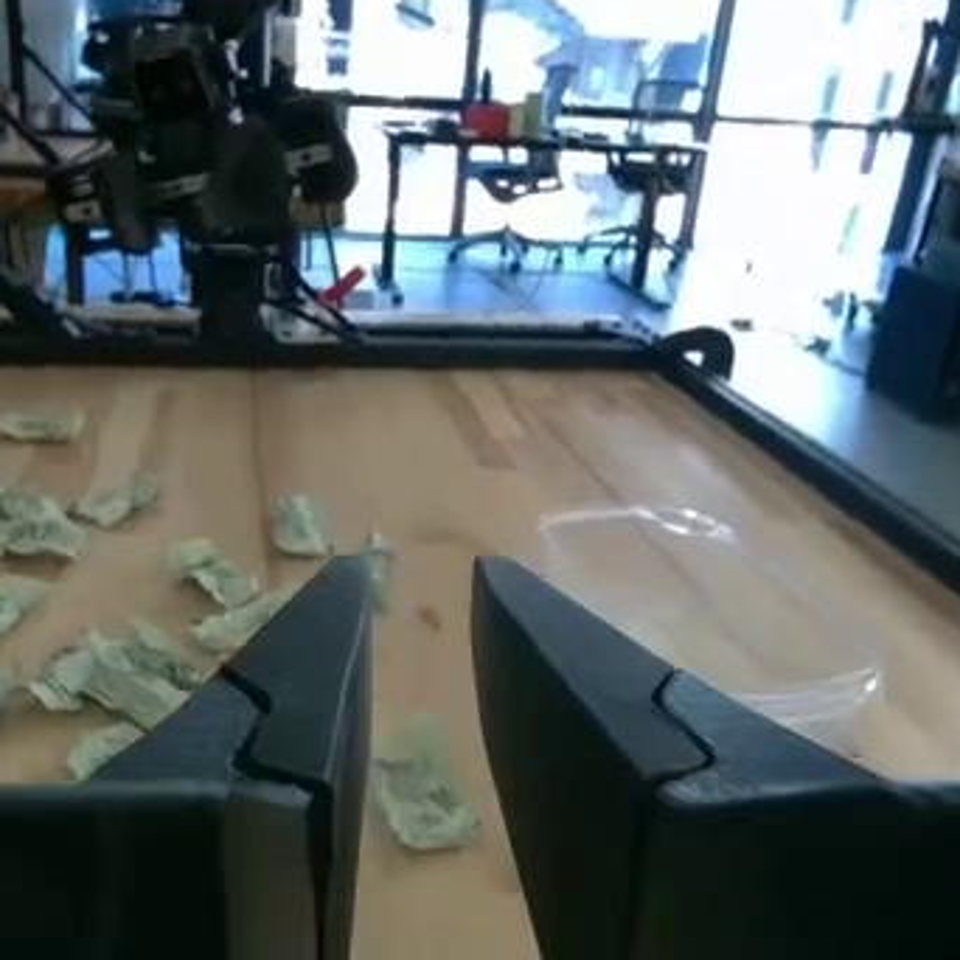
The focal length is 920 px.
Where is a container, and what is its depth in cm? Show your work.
Position in the image: (649, 565)
Opposite edges: (565, 514), (871, 698)
Span in pixels = √((871 − 565)² + (698 − 514)²) = 357 px
Actual span ≈ 18.2 cm
Depth = focal length × actual span / span in pixels = 920 × 18.2 / 357 = 46.9 cm
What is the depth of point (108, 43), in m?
0.56
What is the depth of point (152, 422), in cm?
62.8
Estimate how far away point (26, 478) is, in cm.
53.0
